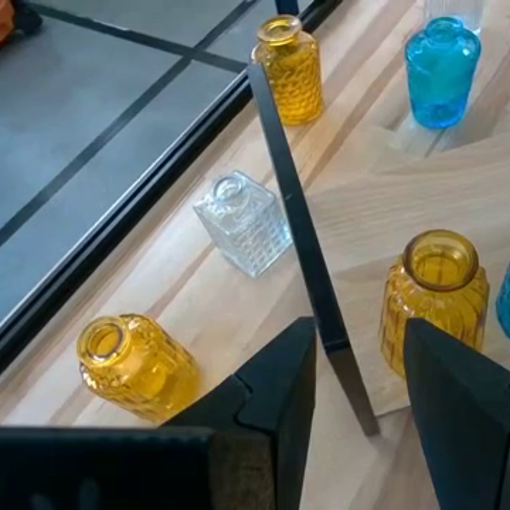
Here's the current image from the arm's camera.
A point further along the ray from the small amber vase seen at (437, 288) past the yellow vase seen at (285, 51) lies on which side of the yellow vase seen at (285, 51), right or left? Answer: left
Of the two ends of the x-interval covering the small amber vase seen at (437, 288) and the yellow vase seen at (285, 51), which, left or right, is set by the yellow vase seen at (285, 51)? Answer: left
